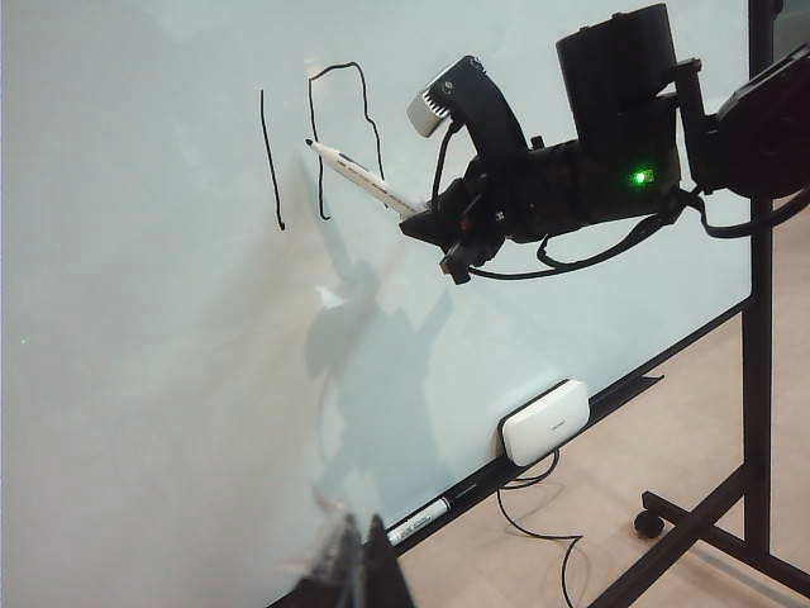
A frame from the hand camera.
Question: Should the TCP slide left or right to align with the whiteboard seen at (209,364)?
A: left
B: right
Answer: A

Question: Please find the distance between the marker pen seen at (336,158) and the gripper's fingertips.
A: 23 cm
B: 131 cm
C: 41 cm
D: 73 cm
Answer: C

Question: Find the distance between the whiteboard seen at (209,364) and the camera.
A: 98 cm
B: 48 cm
Answer: B

